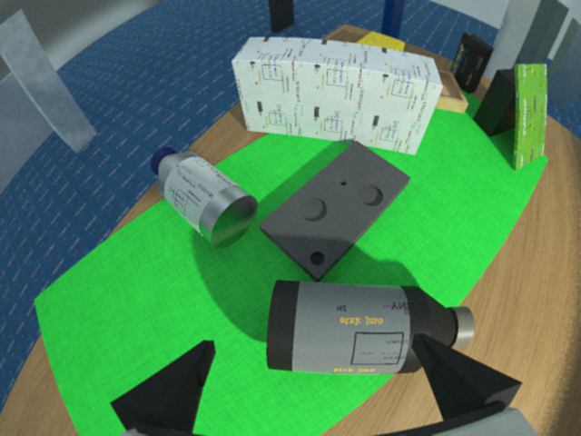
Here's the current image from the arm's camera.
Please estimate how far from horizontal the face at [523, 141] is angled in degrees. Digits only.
58
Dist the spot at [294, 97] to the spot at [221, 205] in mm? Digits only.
129
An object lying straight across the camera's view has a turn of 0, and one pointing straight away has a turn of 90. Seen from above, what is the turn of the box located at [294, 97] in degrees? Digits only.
12
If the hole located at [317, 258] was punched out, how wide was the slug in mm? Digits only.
11
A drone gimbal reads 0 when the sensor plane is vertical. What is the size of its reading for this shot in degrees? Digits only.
61
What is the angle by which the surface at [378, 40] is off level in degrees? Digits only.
0
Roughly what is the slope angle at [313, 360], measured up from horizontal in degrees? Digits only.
46
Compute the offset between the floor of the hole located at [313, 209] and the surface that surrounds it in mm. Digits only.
3
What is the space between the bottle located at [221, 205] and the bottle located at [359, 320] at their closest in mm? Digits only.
59
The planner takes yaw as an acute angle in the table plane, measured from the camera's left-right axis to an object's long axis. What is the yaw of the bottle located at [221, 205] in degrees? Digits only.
41
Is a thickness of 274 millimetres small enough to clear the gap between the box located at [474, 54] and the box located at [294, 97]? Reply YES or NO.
NO
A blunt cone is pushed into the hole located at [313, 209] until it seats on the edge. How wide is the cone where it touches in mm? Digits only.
24
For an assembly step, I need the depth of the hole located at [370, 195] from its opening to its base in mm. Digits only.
4
